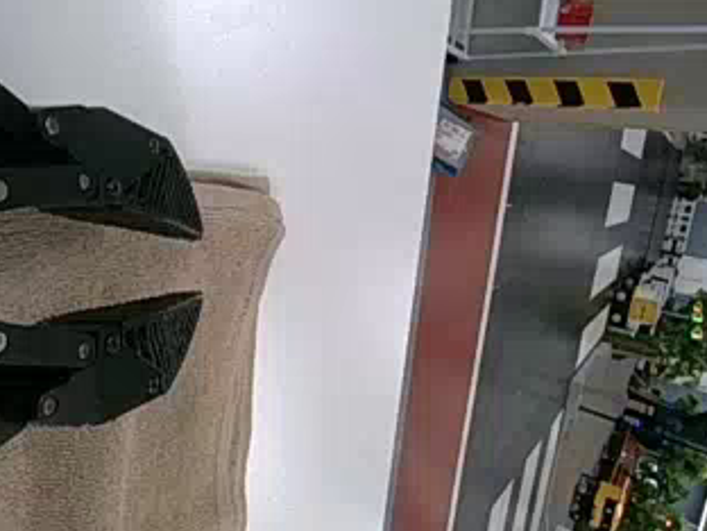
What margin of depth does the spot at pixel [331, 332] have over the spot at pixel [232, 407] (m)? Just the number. 0.08
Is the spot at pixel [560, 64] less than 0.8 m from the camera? No.
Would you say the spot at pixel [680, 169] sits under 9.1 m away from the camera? No.
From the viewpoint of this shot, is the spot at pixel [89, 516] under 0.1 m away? No.
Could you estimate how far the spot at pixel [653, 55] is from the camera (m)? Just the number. 1.59
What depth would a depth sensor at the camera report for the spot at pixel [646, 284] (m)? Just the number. 8.11
